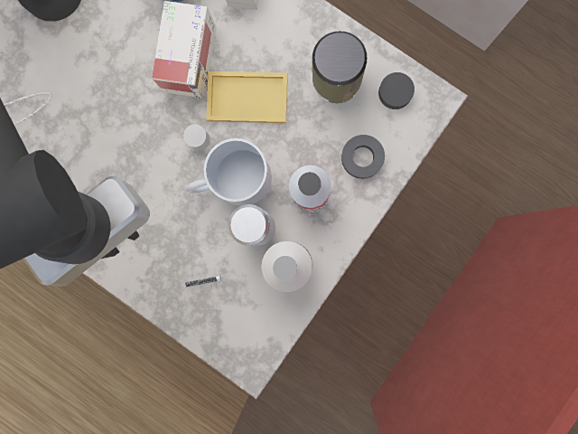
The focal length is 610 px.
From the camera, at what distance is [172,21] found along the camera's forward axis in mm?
850

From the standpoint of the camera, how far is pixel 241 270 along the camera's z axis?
35.77 inches

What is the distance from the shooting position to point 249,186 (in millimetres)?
910

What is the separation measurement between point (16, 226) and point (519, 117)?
1.380 m

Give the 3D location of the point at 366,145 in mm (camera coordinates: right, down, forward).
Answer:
(114, -106, 890)

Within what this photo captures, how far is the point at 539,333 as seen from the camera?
878 millimetres

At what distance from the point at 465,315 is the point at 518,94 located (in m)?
0.635

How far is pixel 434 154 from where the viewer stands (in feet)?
5.111

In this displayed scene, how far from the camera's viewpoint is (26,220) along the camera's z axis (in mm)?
456

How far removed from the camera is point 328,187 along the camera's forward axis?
0.816 meters

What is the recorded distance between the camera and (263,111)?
915 millimetres

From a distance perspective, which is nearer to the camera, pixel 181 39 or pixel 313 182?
pixel 313 182

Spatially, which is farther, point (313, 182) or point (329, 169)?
point (329, 169)

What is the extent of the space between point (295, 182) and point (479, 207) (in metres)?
0.878

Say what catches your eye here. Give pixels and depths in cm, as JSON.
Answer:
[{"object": "bottle", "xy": [310, 187], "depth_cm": 78.4}, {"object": "can", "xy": [338, 66], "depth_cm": 80.5}, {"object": "cap", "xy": [396, 90], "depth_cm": 88.9}]

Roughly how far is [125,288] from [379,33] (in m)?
1.010

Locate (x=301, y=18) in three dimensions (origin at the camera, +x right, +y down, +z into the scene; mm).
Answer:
(19, -302, 922)
